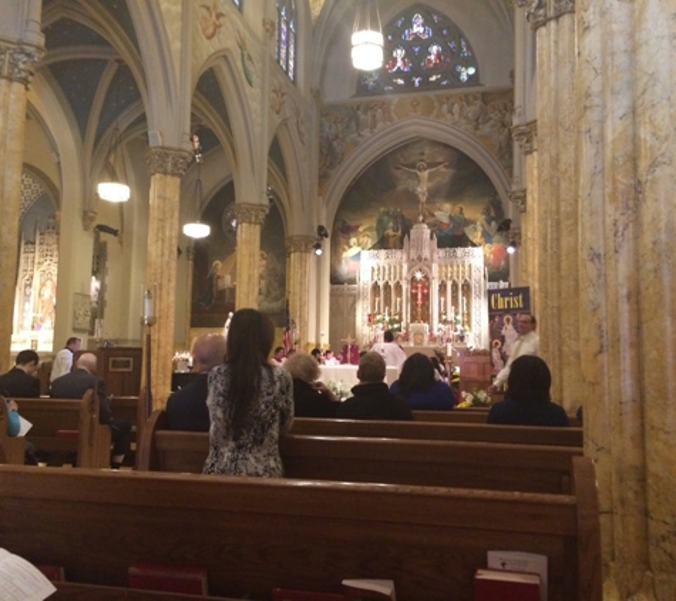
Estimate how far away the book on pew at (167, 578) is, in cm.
204.5
